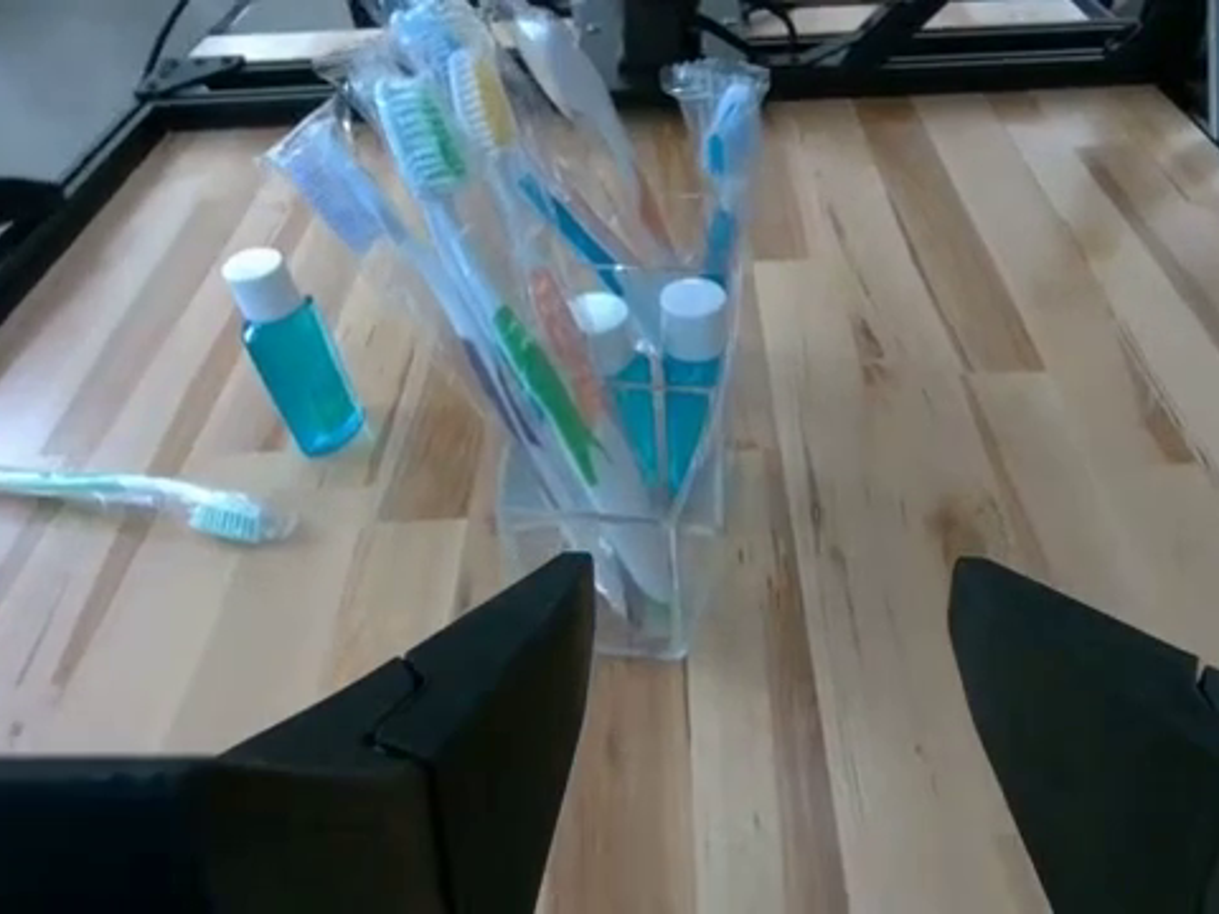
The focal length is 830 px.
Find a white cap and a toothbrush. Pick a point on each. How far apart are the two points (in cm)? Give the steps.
White cap: pixel (267, 293), depth ~ 31.3 cm
Toothbrush: pixel (227, 516), depth ~ 32.9 cm
Offset in the image plane ~ 9.0 cm
Depth offset = 32.9 - 31.3 = 1.6 cm
Distance = sqrt(offset in the image plane**2 + depth offset**2) = sqrt(9.0**2 + 1.6**2) = 9.1 cm
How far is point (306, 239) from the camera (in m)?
0.492
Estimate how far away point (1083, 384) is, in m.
0.387
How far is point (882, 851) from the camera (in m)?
0.247
